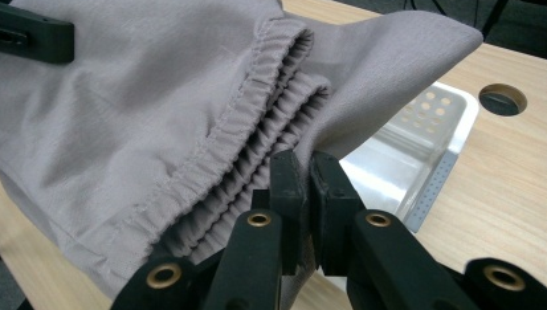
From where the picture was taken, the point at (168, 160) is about 159 mm away.
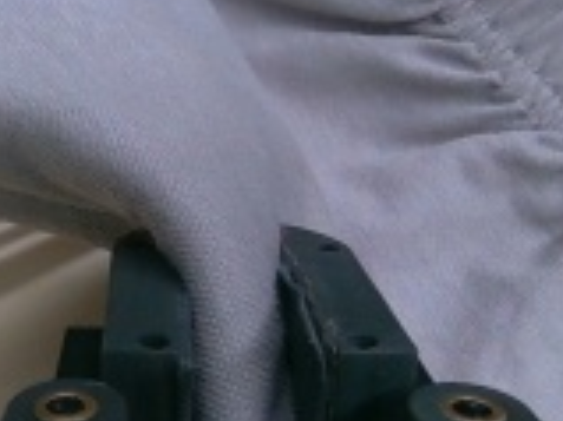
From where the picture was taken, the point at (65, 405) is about 71 mm away.
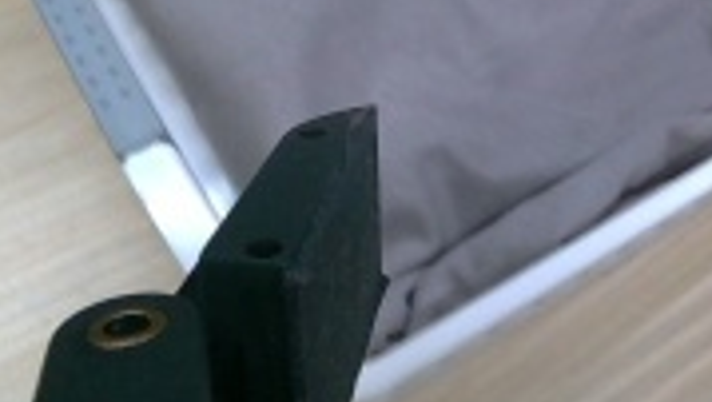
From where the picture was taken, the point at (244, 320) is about 78 mm away.
